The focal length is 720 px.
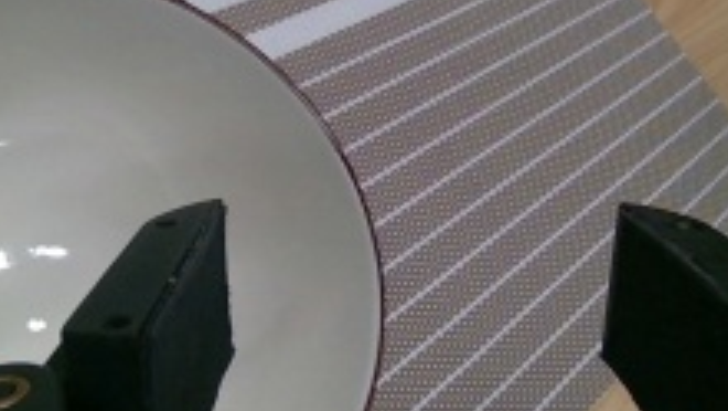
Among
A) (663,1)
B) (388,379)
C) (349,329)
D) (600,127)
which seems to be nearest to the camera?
(349,329)

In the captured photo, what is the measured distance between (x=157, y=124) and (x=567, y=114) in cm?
16.1

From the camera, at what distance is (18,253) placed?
176 millimetres

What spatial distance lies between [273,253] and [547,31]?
16.9 cm

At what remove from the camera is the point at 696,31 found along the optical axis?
0.339m

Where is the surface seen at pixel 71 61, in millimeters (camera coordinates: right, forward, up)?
(-77, 189, 38)

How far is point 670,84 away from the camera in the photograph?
31.5 cm

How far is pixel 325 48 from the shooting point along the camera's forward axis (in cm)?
24.3

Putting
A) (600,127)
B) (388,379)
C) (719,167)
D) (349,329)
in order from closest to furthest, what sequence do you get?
(349,329) → (388,379) → (600,127) → (719,167)

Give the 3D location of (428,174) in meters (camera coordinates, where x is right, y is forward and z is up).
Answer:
(0.021, 0.241, 0.010)

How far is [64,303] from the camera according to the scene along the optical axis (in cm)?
17.6

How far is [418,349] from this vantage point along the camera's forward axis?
0.217 m

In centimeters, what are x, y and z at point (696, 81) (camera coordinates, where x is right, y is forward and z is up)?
(14.9, 32.4, 5.6)

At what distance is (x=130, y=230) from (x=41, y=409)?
0.411 feet

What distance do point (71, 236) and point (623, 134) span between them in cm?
21.2

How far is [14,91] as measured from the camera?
186 millimetres

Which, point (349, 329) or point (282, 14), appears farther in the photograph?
point (282, 14)

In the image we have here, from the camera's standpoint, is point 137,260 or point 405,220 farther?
point 405,220

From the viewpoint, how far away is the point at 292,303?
17.7 centimetres

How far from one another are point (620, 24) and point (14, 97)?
9.69 inches

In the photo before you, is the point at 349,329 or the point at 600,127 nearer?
the point at 349,329

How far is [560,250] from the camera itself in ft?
0.833

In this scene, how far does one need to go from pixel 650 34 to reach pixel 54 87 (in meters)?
0.252
